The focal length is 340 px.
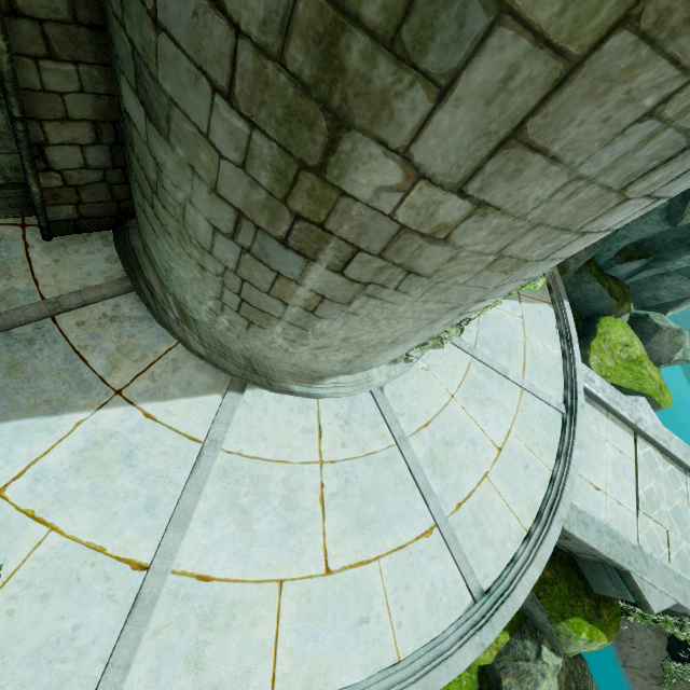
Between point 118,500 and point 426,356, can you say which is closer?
point 118,500

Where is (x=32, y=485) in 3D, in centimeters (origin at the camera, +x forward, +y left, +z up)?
(379, 343, -155)

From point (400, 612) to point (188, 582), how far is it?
2967mm

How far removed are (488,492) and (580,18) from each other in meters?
6.58

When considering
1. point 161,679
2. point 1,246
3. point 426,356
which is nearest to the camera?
point 161,679

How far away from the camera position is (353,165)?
209 cm

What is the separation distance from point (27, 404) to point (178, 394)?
1582 millimetres

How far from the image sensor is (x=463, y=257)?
8.68 ft

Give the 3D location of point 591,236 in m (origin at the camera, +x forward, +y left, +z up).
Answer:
(2.80, -2.00, 0.88)

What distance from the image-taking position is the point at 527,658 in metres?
7.43

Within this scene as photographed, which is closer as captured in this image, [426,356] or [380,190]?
[380,190]

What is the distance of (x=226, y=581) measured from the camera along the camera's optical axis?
4.22m

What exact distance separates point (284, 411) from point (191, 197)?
10.6 feet

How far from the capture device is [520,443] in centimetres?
705

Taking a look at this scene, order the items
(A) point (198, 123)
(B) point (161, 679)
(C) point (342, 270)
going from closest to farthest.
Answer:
1. (A) point (198, 123)
2. (C) point (342, 270)
3. (B) point (161, 679)

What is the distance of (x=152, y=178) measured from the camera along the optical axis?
3.29 meters

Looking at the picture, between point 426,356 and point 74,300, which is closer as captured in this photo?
point 74,300

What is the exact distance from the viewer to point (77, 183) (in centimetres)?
421

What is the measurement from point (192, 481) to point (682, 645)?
1738 cm

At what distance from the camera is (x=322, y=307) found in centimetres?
348

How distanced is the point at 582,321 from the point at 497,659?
367 inches

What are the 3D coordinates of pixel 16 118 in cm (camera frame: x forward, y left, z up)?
(325, 309, 214)

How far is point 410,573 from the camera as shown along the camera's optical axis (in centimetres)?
519
